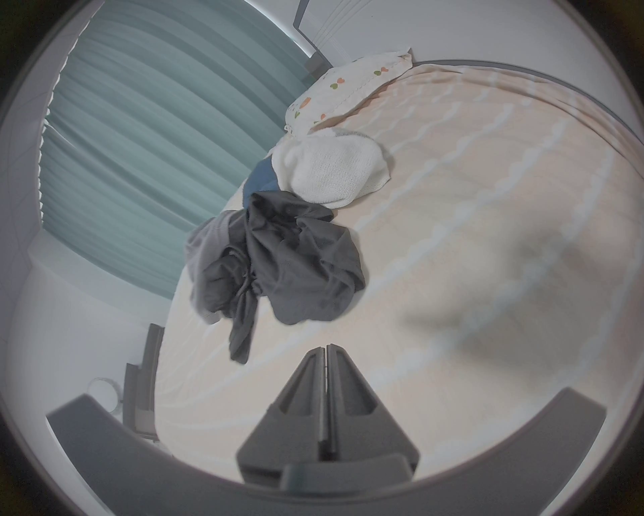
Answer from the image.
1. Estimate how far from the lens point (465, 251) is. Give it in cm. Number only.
11.8
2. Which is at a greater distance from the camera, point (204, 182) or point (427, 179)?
point (204, 182)
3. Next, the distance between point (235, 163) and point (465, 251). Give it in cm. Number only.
152.9
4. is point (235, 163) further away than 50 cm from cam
Yes.
